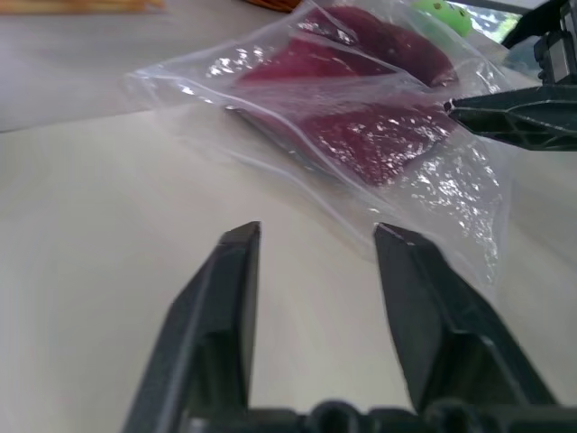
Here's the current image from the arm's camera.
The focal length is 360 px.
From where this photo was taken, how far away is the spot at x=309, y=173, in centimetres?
~22 cm.

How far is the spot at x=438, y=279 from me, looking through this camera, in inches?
~3 in.

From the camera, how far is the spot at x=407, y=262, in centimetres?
~8 cm.

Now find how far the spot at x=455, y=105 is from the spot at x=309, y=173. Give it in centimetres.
~9 cm.

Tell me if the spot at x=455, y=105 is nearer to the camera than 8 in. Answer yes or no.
Yes.

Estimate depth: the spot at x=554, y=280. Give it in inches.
~9 in.

